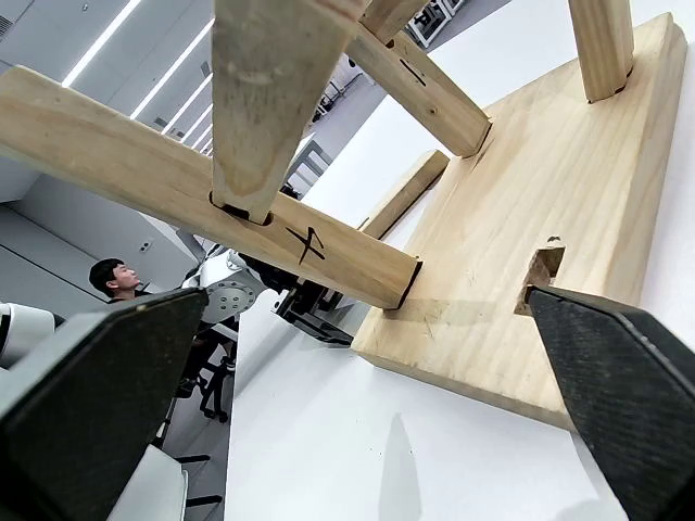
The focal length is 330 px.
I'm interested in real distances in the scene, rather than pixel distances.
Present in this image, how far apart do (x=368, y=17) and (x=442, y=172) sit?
0.547 feet

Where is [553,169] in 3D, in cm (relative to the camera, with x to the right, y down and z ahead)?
(9.9, -5.5, 17.0)

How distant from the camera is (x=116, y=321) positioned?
62 mm

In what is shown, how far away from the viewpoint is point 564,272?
13.1 cm

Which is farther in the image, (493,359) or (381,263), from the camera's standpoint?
(381,263)

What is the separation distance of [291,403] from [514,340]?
0.687 ft

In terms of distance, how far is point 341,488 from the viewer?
0.603ft

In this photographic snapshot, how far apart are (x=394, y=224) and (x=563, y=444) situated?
25.7 centimetres

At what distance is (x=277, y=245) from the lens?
16.8 cm

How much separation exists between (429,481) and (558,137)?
0.188 m

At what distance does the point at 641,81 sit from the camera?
15.8 centimetres

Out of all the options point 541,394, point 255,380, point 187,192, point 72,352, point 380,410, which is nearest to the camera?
point 72,352

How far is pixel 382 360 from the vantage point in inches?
7.58

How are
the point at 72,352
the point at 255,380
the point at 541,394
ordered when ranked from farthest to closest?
the point at 255,380 → the point at 541,394 → the point at 72,352

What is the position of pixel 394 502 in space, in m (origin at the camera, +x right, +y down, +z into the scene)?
(0.016, 0.105, 0.154)

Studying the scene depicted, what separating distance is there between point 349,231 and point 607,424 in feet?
0.472

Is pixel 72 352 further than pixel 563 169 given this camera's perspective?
No

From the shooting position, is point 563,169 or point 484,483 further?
point 563,169

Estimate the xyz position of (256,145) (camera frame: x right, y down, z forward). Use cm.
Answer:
(-3.7, -4.7, 11.7)

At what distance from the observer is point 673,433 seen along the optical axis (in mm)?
51

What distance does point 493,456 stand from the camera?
13.2 centimetres

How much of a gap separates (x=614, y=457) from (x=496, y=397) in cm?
6.3

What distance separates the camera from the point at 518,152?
202 millimetres
